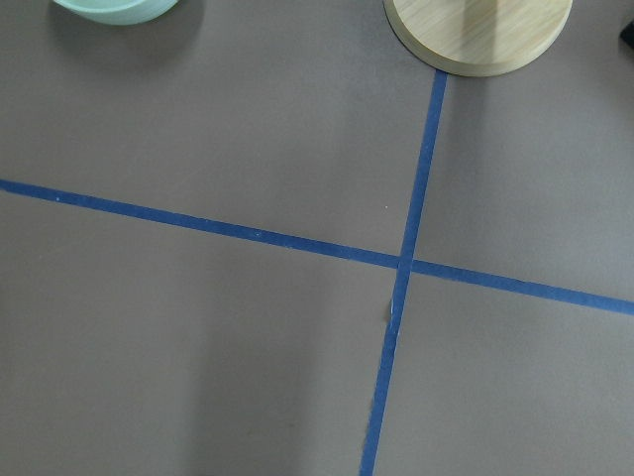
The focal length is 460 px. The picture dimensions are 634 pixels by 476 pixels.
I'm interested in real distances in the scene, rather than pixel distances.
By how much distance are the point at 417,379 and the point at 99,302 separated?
0.259 m

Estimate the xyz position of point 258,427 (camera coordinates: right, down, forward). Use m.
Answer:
(-0.046, 0.148, 0.354)

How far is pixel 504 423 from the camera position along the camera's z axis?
0.345 meters

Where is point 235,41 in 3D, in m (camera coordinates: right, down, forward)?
(-0.069, -0.163, 0.383)

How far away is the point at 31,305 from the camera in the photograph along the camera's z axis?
372 millimetres

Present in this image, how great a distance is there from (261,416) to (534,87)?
1.107ft

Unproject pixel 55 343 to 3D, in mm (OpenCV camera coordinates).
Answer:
(-211, 86, 368)

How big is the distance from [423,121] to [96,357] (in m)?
0.323

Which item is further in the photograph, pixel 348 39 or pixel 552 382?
pixel 348 39

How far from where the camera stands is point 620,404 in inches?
13.45

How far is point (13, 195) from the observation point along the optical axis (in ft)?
1.251

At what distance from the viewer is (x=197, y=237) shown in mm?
370

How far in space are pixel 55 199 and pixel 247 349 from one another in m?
0.202

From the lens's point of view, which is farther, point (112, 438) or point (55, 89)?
point (55, 89)

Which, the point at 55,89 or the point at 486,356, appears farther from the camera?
the point at 55,89

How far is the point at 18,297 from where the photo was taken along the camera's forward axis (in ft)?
1.225

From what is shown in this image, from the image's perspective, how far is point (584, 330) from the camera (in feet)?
1.141

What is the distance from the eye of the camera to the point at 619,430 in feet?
1.115

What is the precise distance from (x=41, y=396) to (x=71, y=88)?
25.4 centimetres

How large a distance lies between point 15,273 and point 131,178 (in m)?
0.123

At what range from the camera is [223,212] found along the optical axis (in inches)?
14.58
